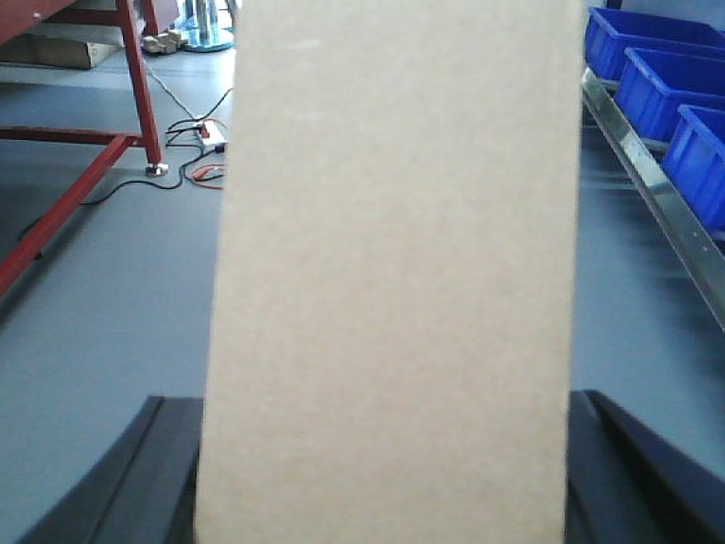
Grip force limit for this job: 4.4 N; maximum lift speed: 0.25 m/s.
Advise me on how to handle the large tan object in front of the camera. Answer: Grip it gently by its opposite sides so that its surface isn't crushed or dented.
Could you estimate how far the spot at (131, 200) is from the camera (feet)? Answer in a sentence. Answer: That's 7.0 feet.
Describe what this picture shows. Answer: A plain tan box-like object fills the middle of the view between two dark gripper fingers, with a grey floor, a red metal frame, cables and blue bins behind it.
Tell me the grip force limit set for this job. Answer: The grip force limit is 4.4 N.
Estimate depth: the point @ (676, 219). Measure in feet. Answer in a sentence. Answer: The camera is 5.2 feet from the point @ (676, 219).
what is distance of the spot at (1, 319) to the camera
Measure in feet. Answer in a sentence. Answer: The camera is 5.5 feet from the spot at (1, 319).
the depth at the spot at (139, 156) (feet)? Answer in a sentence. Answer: That's 7.8 feet.
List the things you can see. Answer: Tan box-like object, dark gripper fingers, blue bins, metal rail, red frame, cables, grey floor
